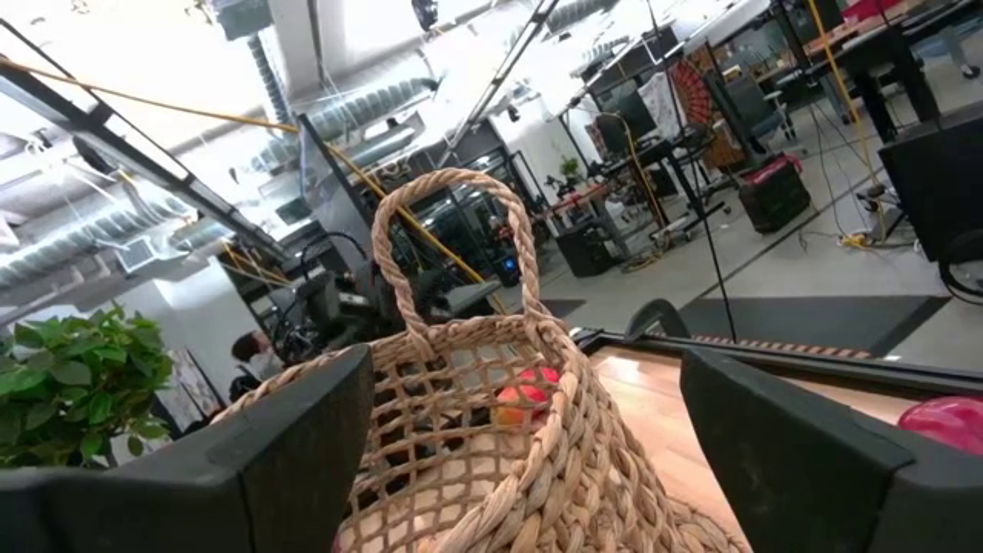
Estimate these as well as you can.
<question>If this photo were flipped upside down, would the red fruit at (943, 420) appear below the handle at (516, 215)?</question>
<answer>No</answer>
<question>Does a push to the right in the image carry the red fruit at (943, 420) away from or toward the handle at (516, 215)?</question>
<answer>Away from</answer>
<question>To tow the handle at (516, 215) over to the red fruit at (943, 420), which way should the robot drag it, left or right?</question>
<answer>Right</answer>
